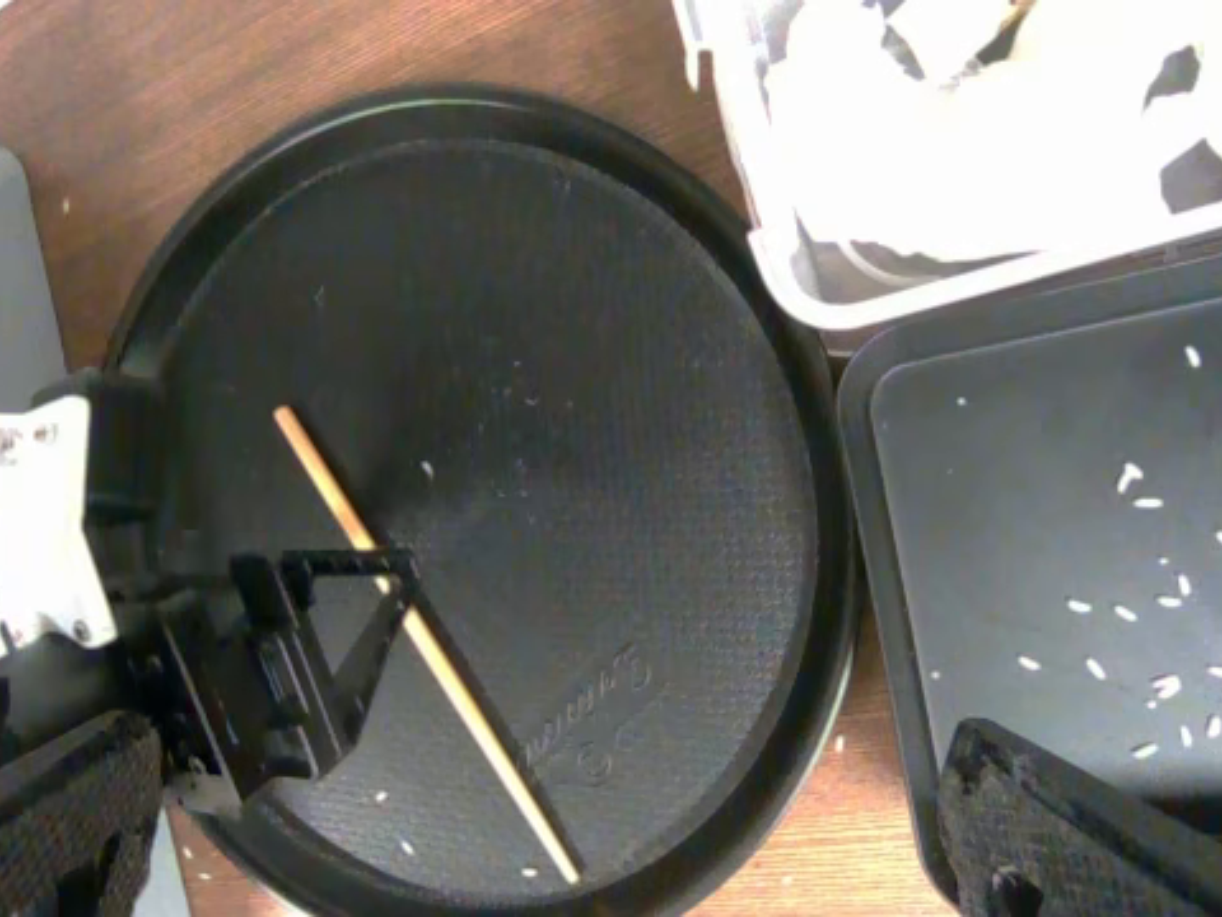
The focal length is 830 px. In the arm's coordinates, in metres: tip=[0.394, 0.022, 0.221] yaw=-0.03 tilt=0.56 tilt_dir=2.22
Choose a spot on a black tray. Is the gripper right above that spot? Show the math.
Black tray: pixel (1006, 396)
Where the gripper would land: (770, 550)
Offset right in the image ≈ 0.076 m
Offset up in the image ≈ 0.054 m
Image right, in the arm's axes = (cos(yaw), sin(yaw)) = (cos(-0.03), sin(-0.03)) = (1.000, -0.030)
Image up, in the arm's axes = (-sin(yaw), cos(yaw)) = (0.030, 1.000)
Move = offset right × image right + offset up × image up = 0.076 × (1.000, -0.030) + 0.054 × (0.030, 1.000) = (0.078, 0.052) m
Target = tip + move = (0.394, 0.022) + (0.078, 0.052) = (0.472, 0.074) m
Distance to move = √(0.078² + 0.052²) = 0.094 m
Lined up (within 0.02 m)? 0.094 ≥ 0.02, so no
